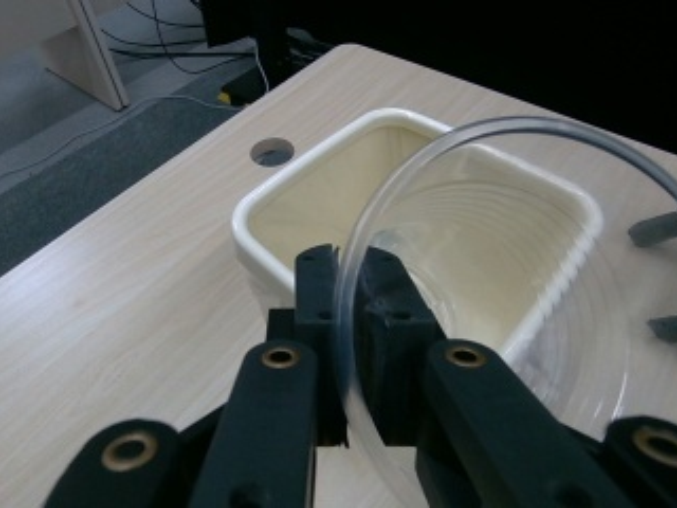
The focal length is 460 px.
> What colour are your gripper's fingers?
Your gripper's fingers are black.
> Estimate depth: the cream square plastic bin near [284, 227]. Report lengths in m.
The depth is 0.289 m.
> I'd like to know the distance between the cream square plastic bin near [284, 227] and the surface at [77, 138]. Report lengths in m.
Estimated: 1.632 m.
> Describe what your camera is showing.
A black gripper is holding the rim of a clear, round plastic container beside a cream bin on a light wood-look table.
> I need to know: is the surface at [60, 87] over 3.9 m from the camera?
No
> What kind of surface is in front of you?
A light wood-look tabletop
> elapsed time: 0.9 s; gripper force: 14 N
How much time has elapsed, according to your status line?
The elapsed time is 0.9 s.
